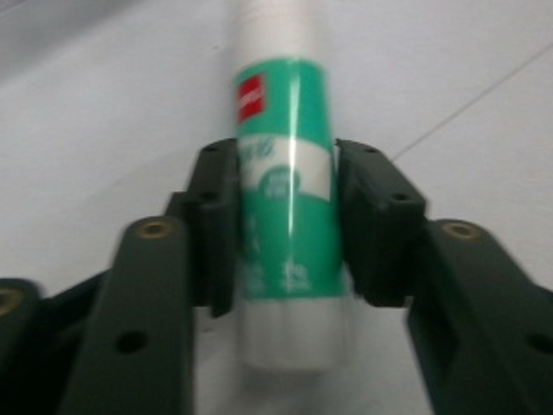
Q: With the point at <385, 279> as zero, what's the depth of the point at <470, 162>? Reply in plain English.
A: Roughly 44 millimetres.
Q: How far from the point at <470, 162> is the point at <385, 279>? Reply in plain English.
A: ~65 millimetres
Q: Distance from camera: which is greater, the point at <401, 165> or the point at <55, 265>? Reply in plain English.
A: I think the point at <401, 165>.
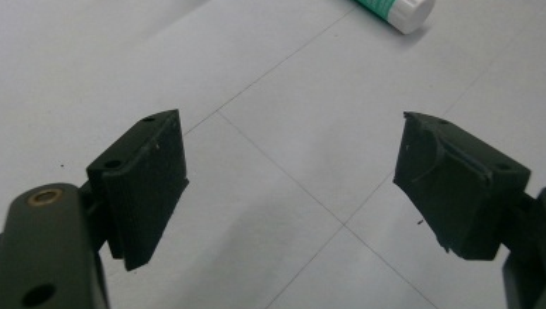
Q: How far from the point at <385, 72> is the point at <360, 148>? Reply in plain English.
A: ~57 millimetres
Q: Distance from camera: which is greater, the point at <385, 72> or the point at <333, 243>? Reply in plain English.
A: I think the point at <385, 72>.
